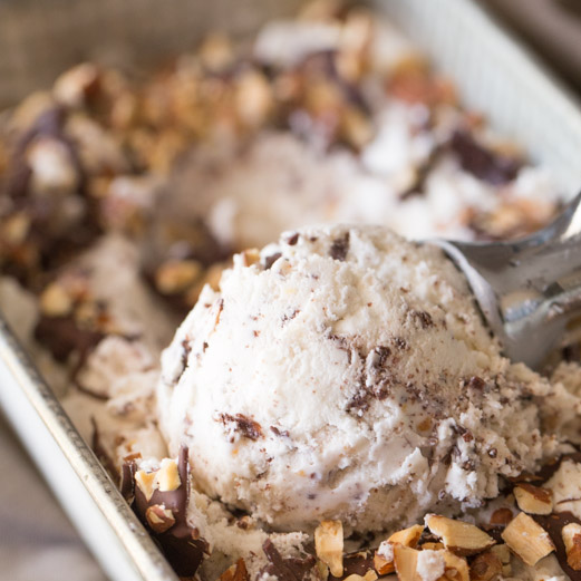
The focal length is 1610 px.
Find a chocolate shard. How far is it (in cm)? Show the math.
Location: (177, 505)
Edges: (134, 463), (192, 574)
Size in the image = sqrt((192 - 134)**2 + (574 - 463)**2) = 125 px
Real size ~ 1.8 cm
Distance = focal length * real size / size in the image = 1610 * 1.8 / 125 = 23.2 cm
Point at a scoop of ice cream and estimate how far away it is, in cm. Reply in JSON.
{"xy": [349, 387], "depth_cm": 23.5}
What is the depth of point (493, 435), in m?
0.24
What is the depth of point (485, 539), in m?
0.23
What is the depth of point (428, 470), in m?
0.24
